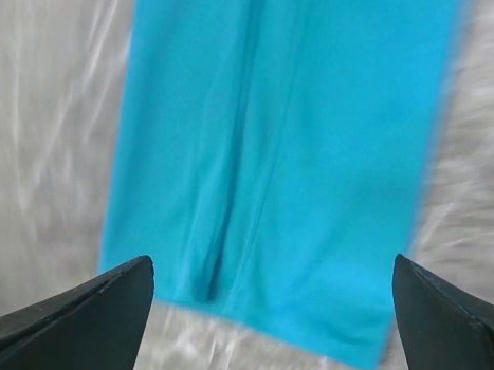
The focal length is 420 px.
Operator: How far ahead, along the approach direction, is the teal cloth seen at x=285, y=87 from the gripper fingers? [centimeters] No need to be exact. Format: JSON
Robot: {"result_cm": 16}
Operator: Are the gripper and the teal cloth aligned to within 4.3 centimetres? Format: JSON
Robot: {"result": true}
